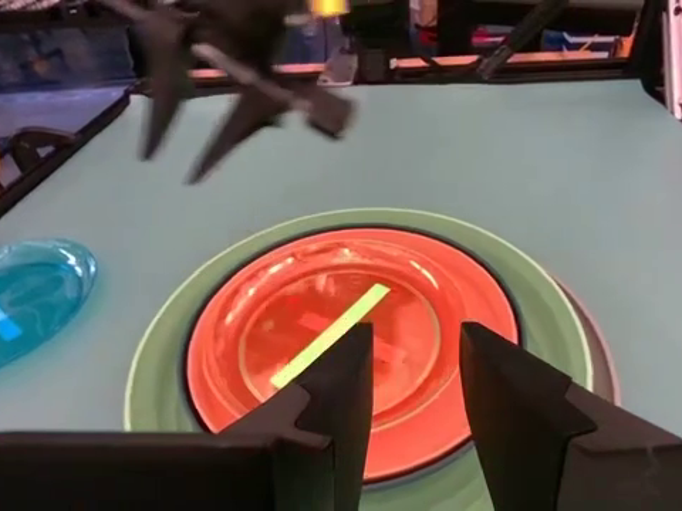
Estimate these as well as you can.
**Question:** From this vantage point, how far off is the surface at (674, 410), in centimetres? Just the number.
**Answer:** 24.6

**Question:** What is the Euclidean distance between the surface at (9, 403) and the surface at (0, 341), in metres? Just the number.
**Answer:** 0.065

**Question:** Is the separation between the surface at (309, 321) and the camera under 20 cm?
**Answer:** No.

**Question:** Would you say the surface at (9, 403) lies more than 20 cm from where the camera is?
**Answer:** Yes.

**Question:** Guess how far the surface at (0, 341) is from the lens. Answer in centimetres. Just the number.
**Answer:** 35.1

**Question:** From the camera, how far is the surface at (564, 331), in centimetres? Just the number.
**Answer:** 25.6

